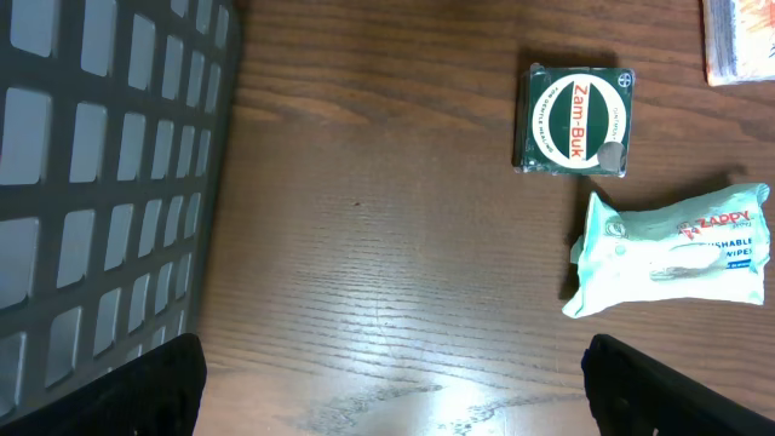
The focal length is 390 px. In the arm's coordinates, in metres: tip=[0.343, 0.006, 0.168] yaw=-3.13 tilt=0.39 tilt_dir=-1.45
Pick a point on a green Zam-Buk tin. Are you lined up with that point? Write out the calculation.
Green Zam-Buk tin: pixel (574, 108)
Going straight down, the gripper lands at: (399, 249)
Offset right in the image ≈ 0.103 m
Offset up in the image ≈ 0.091 m
Image right, in the arm's axes = (cos(yaw), sin(yaw)) = (cos(-3.13), sin(-3.13)) = (-1.000, -0.012)
Image up, in the arm's axes = (-sin(yaw), cos(yaw)) = (0.012, -1.000)
Move = offset right · image right + offset up · image up = 0.103 · (-1.000, -0.012) + 0.091 · (0.012, -1.000) = (-0.102, -0.092) m
New position = tip + move = (0.343, 0.006) + (-0.102, -0.092) = (0.241, -0.086) m
Length of the move = √((-0.102)² + (-0.092)²) = 0.137 m
Lined up (within 0.02 m)? 0.137 ≥ 0.02, so no
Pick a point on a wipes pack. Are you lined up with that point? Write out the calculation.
Wipes pack: pixel (684, 250)
Going straight down, the gripper lands at: (399, 249)
Offset right in the image ≈ 0.165 m
Offset up in the image ≈ 0.008 m
Image right, in the arm's axes = (cos(yaw), sin(yaw)) = (cos(-3.13), sin(-3.13)) = (-1.000, -0.012)
Image up, in the arm's axes = (-sin(yaw), cos(yaw)) = (0.012, -1.000)
Move = offset right · image right + offset up · image up = 0.165 · (-1.000, -0.012) + 0.008 · (0.012, -1.000) = (-0.165, -0.010) m
New position = tip + move = (0.343, 0.006) + (-0.165, -0.010) = (0.178, -0.004) m
Length of the move = √((-0.165)² + (-0.010)²) = 0.165 m
Lined up (within 0.02 m)? 0.165 ≥ 0.02, so no
